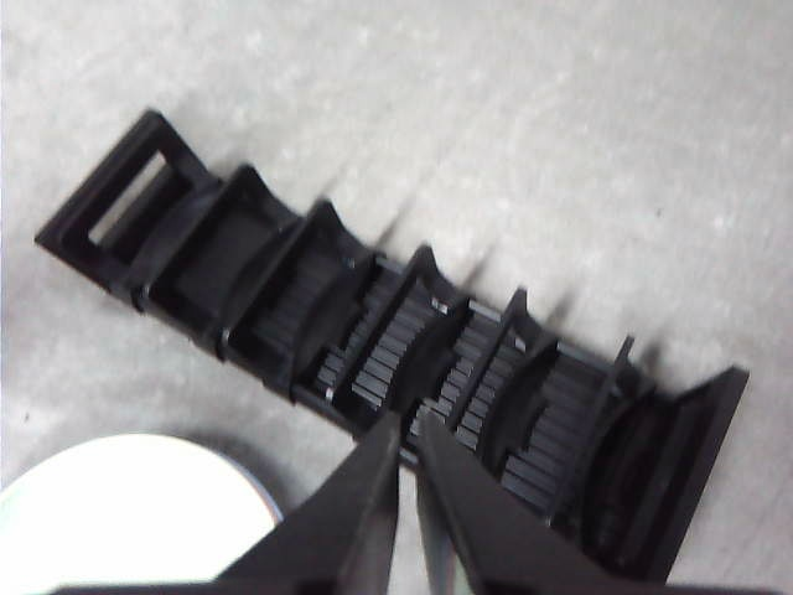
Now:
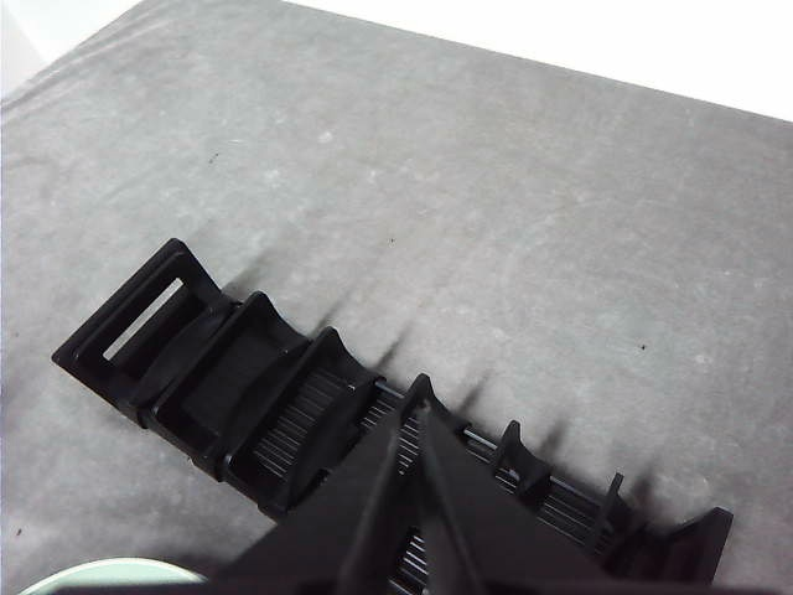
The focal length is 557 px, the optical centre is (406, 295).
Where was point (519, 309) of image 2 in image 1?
[527, 178]
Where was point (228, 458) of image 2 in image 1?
[226, 334]
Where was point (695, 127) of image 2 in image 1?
out of view
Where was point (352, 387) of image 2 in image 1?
[352, 266]
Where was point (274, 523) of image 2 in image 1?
[280, 399]
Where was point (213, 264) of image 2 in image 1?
[196, 142]
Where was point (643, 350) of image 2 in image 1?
[659, 215]
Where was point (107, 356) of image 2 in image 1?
[93, 239]
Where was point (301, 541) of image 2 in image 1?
on the gripper
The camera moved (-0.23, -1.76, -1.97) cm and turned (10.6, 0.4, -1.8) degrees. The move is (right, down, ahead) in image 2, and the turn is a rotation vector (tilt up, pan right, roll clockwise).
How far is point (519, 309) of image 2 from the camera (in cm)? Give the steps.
In image 1: (527, 178)
Lens distortion: small
With the camera's turn undone = (527, 178) rotated by (-10.6, -0.4, 1.8) degrees = (522, 286)
Disparity in y = 286 - 309 = -23 px
Pixels from centre = 286 - 295 = -9 px
Depth = (focal length · move down - pixels from centre · move ahead) / disparity = (557 · (-1.76) - (-9) · (-1.97)) / (-23) = (-980.32 - 17.73) / (-23) = -998.05 / (-23) = 43.4 cm
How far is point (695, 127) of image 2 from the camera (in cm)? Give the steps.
In image 1: out of view, so can't triangulate
Estimated depth ≈ 53.3 cm
